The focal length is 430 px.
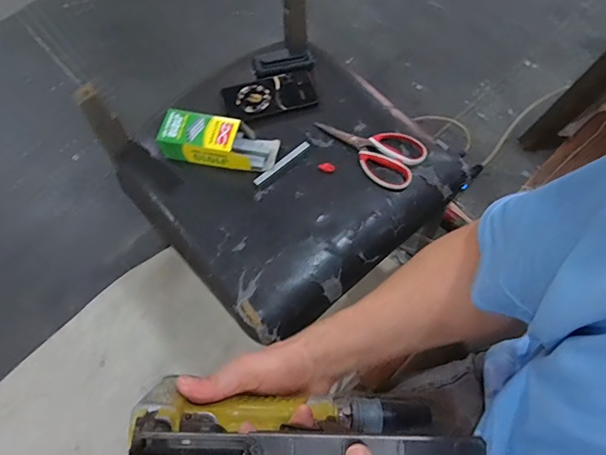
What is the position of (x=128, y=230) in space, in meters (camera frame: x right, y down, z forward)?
(-0.483, 0.009, 1.185)

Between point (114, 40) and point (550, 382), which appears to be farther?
point (114, 40)

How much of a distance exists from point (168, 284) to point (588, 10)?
5.207ft

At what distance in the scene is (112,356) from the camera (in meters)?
1.022

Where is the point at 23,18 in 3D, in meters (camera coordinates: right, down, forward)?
(-0.963, -0.721, 1.476)

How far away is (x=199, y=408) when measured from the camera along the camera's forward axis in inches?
14.18

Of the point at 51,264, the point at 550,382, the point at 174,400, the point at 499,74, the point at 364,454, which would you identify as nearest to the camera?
the point at 550,382

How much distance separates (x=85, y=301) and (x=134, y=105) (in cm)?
63.8

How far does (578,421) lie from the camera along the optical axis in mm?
215

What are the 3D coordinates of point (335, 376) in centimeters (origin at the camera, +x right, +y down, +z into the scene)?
(3.2, 14.7, 42.2)

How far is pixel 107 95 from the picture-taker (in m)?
1.359

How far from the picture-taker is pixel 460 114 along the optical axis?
1.274 meters

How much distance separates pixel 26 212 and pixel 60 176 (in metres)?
0.139

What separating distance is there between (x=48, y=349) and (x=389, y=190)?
0.893 meters

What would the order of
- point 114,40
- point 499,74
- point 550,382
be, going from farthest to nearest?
point 114,40 → point 499,74 → point 550,382

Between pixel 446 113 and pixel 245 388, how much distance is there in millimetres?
1180

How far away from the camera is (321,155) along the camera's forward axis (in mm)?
709

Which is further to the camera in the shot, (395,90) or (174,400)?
(395,90)

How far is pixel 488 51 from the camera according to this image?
4.583 feet

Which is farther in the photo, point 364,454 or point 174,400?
point 174,400

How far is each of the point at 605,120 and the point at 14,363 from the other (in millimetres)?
1312

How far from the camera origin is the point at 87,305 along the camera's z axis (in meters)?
1.062

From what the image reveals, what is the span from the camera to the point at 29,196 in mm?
1271
